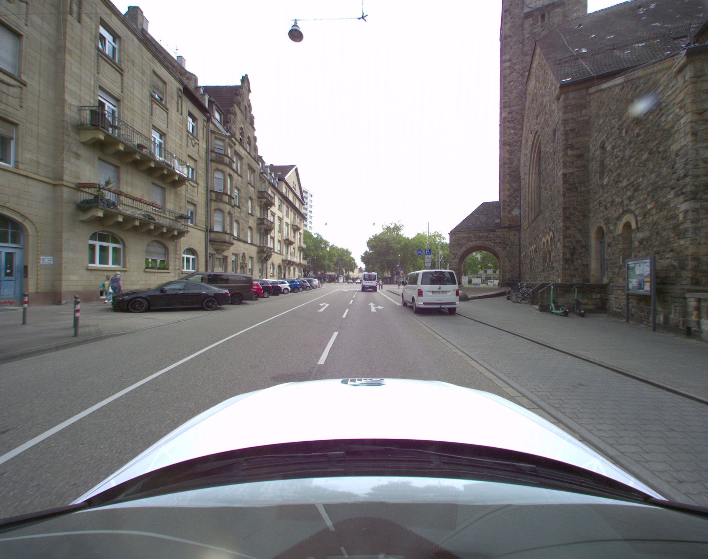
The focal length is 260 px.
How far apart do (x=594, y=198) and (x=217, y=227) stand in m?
26.8

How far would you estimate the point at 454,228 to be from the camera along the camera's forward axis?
30.5 m

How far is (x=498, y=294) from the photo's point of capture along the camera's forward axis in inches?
843

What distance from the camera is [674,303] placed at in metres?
6.75

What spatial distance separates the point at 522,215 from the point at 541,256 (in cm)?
1094

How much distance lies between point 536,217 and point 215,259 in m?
27.2

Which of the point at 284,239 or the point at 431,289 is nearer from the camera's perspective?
the point at 431,289

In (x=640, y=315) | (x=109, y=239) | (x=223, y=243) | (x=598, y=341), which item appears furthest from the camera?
(x=223, y=243)

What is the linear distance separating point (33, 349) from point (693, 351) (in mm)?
13429

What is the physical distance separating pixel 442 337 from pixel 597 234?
419 inches

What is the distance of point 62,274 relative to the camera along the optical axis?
11914mm

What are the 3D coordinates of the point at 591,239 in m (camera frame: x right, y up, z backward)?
(10.84, 1.78, -12.35)

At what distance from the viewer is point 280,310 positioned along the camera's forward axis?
13.6 meters

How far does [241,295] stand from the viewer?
16.2m

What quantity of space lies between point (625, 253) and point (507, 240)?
19.7 m

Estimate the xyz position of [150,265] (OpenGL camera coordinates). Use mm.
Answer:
(-13369, 776, -16947)

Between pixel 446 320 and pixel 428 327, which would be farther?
pixel 446 320

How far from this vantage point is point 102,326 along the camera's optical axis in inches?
326

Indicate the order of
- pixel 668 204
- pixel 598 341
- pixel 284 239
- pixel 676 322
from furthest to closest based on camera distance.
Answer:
1. pixel 284 239
2. pixel 668 204
3. pixel 676 322
4. pixel 598 341

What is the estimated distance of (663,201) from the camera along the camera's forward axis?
731 centimetres

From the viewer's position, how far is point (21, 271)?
1091 cm

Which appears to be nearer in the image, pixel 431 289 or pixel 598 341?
pixel 598 341

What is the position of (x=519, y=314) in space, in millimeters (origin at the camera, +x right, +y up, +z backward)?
(6450, -1440, -10672)
